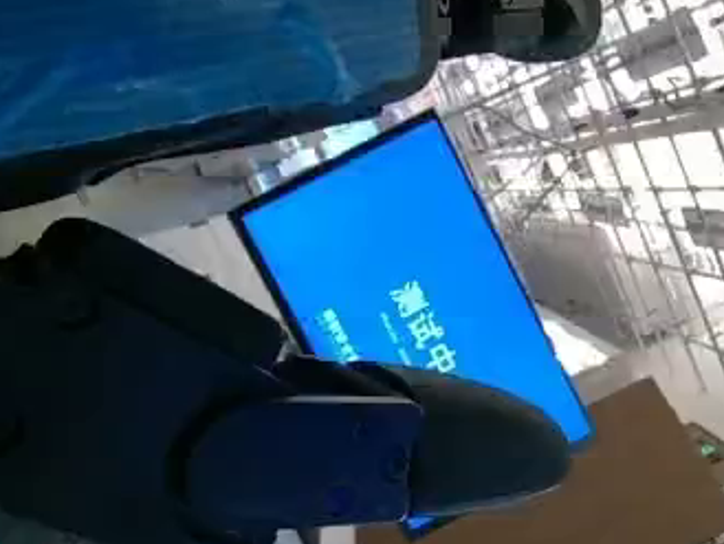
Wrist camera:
Query: Work out which of the spot at (412, 289) and the spot at (522, 181) is closer to the camera.
(A) the spot at (412, 289)
(B) the spot at (522, 181)
Result: (A) the spot at (412, 289)
Query: How distant is the spot at (324, 192) from the blue screen at (397, 291)?
(A) 0.18 meters
(B) 0.27 meters
Result: (A) 0.18 meters
Query: I need to know which of the spot at (324, 192) and the spot at (582, 181) is farther from the camera.
(A) the spot at (582, 181)
(B) the spot at (324, 192)
Result: (A) the spot at (582, 181)
Query: In this picture, how far from the camera is the spot at (408, 313)?
(A) 1.30 meters
(B) 2.35 meters
(C) 4.24 meters
Result: (A) 1.30 meters
Query: How far is the blue screen at (397, 291) from me, looking through this camera?
(A) 0.60 meters
(B) 1.30 meters
Result: (B) 1.30 meters
Query: Let me know whether the spot at (709, 164) is farther from the camera than 2 meters.
(A) No
(B) Yes
Result: (B) Yes
Query: For the log: distance between the spot at (302, 316) and the spot at (582, 181)?
(A) 10.54 meters
(B) 7.06 meters
(C) 3.17 meters
(D) 4.73 meters
Result: (D) 4.73 meters
